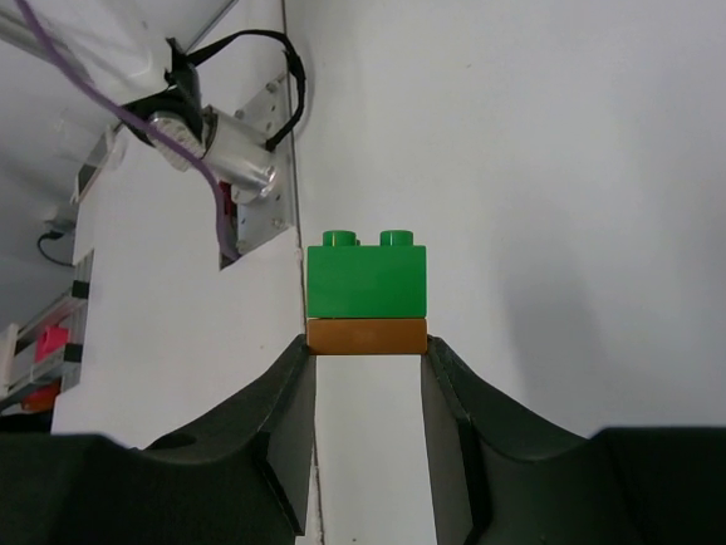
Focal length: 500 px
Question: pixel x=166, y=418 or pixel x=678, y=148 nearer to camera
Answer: Pixel x=678, y=148 is in front.

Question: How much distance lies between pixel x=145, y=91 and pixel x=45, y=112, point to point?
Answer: Straight line: 26.0 inches.

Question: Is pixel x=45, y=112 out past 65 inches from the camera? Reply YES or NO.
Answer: NO.

